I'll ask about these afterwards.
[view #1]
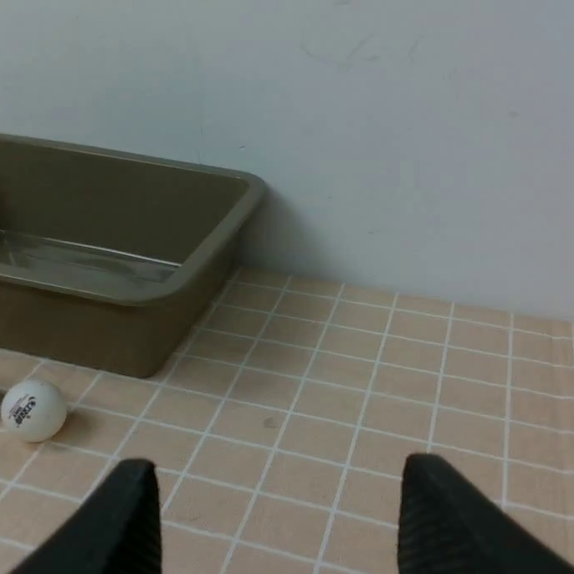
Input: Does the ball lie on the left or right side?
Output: left
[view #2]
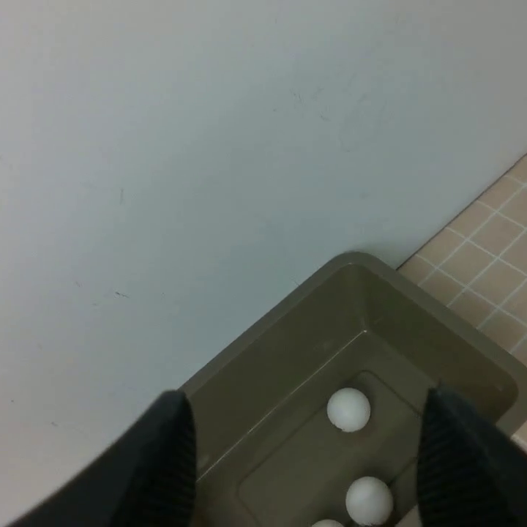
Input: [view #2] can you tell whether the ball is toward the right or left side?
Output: right
